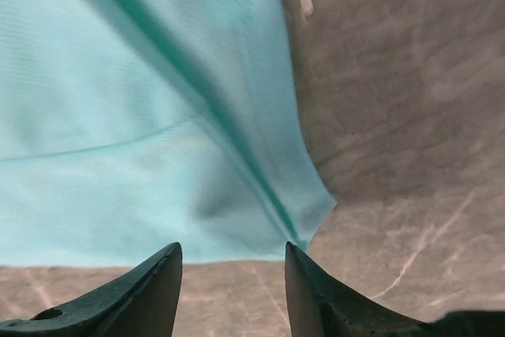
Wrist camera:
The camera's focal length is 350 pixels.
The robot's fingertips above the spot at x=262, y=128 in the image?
no

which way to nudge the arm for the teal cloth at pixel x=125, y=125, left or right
left

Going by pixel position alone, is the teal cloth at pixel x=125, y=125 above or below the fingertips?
above

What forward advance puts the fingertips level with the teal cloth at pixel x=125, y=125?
~1.1 inches

